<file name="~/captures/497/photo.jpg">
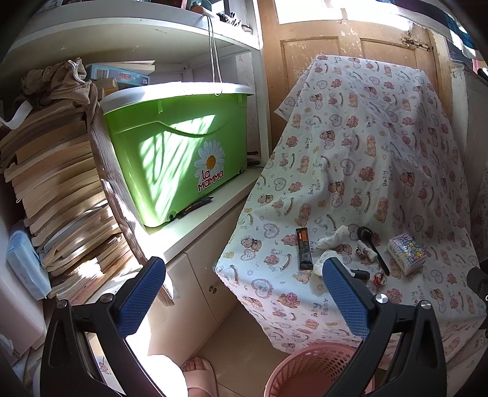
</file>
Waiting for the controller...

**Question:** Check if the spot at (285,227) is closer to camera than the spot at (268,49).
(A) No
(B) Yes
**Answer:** (B) Yes

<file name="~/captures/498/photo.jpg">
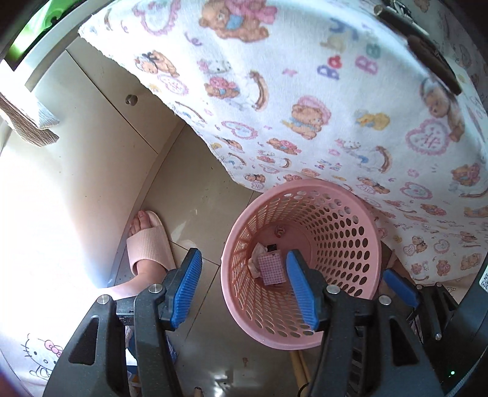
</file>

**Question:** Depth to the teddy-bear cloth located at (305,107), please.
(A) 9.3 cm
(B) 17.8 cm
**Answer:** (A) 9.3 cm

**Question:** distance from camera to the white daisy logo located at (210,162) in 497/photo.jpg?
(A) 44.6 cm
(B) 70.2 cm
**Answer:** (A) 44.6 cm

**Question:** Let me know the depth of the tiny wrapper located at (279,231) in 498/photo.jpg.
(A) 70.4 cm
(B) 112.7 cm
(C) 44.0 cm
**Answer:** (C) 44.0 cm

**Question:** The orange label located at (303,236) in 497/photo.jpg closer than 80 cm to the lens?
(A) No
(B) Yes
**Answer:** (B) Yes

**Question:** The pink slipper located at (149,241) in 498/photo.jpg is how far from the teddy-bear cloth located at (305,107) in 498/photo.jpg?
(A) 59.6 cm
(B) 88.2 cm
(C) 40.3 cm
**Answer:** (C) 40.3 cm

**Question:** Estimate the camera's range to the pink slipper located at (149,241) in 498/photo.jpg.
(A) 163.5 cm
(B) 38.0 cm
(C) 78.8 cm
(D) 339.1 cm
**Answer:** (B) 38.0 cm

